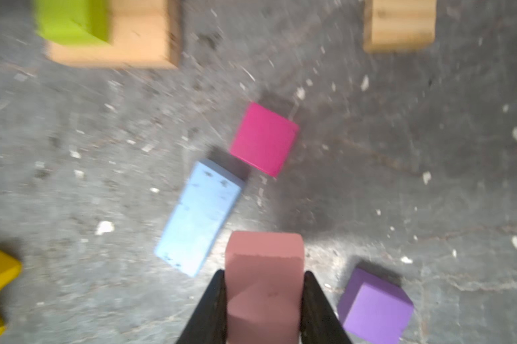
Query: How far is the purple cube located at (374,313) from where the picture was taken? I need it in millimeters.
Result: About 122 millimeters.
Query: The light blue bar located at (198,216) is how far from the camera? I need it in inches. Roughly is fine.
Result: About 5 inches.
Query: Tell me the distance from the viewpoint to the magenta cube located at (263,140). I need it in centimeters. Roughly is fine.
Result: About 12 centimeters.
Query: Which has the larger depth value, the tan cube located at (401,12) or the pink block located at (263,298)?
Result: The tan cube.
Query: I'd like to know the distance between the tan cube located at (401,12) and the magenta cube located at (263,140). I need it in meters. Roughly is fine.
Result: About 0.09 meters.
